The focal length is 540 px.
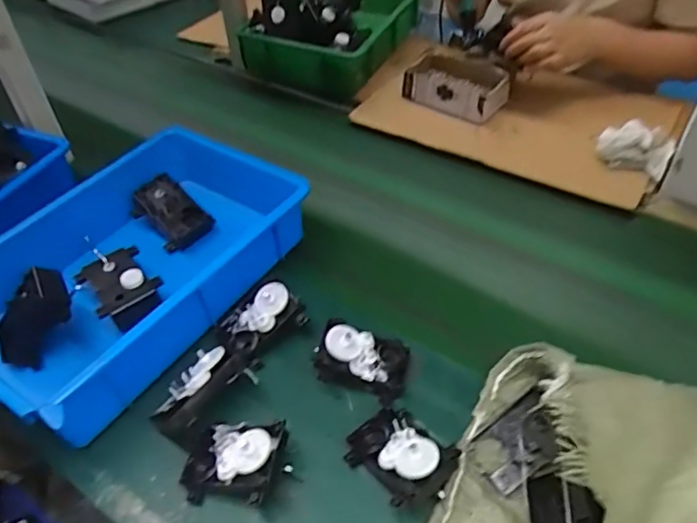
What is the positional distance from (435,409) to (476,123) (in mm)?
561

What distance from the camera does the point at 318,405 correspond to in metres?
0.60

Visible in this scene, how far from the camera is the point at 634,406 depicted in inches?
19.12

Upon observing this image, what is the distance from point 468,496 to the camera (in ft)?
1.69

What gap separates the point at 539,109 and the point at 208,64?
28.30 inches

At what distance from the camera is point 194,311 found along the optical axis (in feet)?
2.04

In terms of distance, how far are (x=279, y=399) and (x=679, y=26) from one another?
3.070 ft

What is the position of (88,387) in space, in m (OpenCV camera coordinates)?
(-0.269, 0.130, 0.559)

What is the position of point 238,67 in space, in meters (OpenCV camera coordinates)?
(-0.236, -0.415, 1.158)

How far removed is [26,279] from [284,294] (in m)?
0.29

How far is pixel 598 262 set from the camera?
76.1 cm

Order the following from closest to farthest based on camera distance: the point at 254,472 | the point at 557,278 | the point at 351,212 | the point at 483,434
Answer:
the point at 254,472 < the point at 483,434 < the point at 557,278 < the point at 351,212

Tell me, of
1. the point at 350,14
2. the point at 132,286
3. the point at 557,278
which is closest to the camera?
the point at 132,286

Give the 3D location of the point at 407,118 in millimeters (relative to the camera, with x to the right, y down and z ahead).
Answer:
(112, -269, 1019)

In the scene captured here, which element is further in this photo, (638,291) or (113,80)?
(113,80)

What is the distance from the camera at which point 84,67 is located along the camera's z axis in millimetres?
1275

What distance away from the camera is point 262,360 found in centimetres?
63.5

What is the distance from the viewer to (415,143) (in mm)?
971

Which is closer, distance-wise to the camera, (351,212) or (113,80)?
(351,212)

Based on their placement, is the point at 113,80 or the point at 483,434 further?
the point at 113,80

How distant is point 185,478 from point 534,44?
0.85m

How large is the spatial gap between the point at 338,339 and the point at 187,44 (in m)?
0.94

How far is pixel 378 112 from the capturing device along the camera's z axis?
3.396 ft
